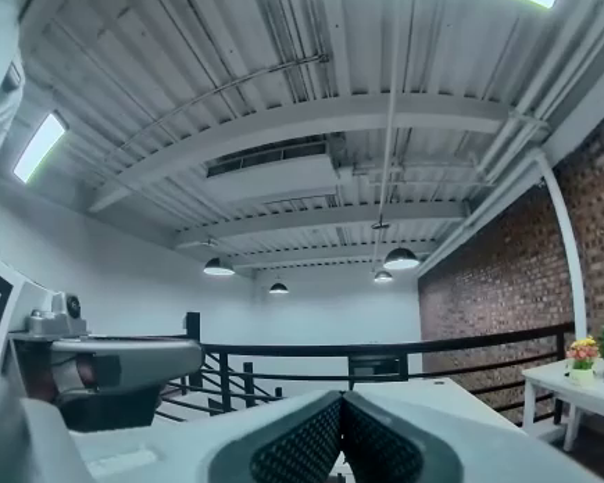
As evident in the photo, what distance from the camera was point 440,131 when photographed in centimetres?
184.7

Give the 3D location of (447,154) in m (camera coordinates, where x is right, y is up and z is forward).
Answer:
(1.675, 1.126, 2.121)

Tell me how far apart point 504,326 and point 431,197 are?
7.351ft

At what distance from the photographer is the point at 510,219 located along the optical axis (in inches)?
71.18

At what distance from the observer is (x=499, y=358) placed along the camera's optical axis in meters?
1.709

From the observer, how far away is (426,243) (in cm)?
460.5

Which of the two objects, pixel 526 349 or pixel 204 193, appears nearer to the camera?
pixel 526 349

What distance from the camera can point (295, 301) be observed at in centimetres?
550.8

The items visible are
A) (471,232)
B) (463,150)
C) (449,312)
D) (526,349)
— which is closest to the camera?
(526,349)

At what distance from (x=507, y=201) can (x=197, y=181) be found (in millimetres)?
3995

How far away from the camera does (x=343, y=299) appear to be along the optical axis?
5.220 meters

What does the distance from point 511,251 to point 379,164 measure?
6.322 feet

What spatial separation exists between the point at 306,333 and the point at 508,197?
5.086 meters

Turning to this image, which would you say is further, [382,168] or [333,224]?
[333,224]

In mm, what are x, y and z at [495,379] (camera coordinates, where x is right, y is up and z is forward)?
(2583, -1795, 1684)

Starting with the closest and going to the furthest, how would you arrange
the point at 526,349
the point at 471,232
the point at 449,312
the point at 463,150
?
the point at 526,349, the point at 463,150, the point at 471,232, the point at 449,312

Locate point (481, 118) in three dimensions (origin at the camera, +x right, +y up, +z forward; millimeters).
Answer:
(1404, 1121, 1292)

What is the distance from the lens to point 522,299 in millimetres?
1489

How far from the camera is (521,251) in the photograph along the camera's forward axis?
5.218ft

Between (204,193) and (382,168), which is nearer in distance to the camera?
(382,168)

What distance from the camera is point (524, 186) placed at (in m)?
1.524

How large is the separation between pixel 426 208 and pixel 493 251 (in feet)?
4.120

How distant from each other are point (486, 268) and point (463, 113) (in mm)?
2220
